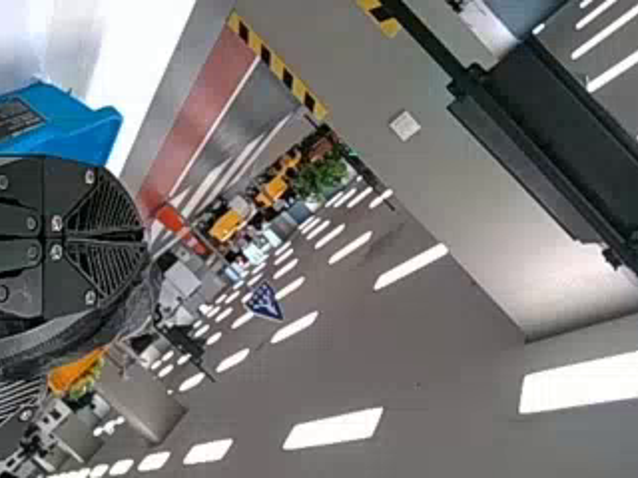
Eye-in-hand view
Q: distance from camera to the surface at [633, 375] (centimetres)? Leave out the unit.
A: 210
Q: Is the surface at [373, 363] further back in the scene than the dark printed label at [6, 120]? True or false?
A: true
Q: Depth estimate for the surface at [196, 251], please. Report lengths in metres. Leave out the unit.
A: 9.18
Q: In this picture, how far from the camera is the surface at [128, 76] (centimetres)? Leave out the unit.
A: 53
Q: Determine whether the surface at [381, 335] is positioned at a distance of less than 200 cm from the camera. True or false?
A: false
